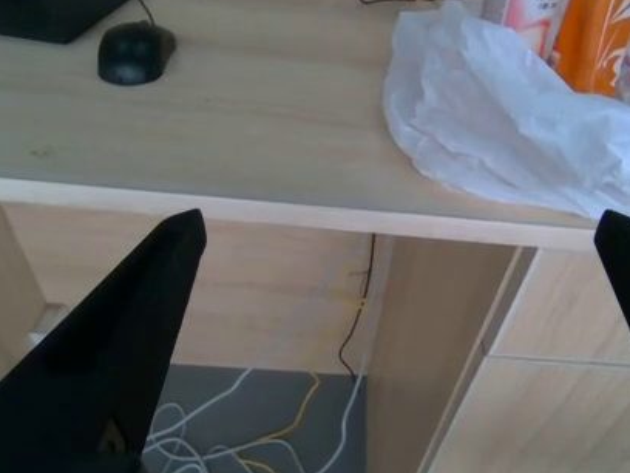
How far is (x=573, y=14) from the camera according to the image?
38.3 centimetres

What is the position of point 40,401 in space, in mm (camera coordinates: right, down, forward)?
(-39, 24, 78)

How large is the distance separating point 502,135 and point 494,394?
267mm

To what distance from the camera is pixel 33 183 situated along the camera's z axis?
33.0 cm

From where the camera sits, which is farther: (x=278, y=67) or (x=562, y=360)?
(x=278, y=67)

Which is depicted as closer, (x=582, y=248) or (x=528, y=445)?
(x=582, y=248)

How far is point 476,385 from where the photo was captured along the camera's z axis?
456 millimetres

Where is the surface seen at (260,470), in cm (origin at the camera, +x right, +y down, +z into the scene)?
(-11.1, 50.3, 110.0)

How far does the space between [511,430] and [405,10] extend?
1.618 ft

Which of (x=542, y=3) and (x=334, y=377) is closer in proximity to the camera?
(x=542, y=3)

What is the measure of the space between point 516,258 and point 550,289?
3.4 centimetres

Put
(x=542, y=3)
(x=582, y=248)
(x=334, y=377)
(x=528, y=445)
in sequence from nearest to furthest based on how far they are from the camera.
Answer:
(x=582, y=248)
(x=542, y=3)
(x=528, y=445)
(x=334, y=377)

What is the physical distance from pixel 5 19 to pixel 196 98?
0.708 ft

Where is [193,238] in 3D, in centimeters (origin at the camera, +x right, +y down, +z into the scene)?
(-2.8, 0.1, 12.6)

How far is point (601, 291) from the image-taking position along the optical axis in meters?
0.363

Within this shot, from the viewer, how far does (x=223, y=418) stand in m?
1.176

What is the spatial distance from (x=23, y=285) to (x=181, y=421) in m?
0.436

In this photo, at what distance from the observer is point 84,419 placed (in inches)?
2.99

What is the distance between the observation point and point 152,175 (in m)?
0.341

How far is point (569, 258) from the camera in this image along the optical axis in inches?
13.54

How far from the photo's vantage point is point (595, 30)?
0.372m

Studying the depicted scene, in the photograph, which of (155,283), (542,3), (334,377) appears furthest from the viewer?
(334,377)

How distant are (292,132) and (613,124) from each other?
222 millimetres
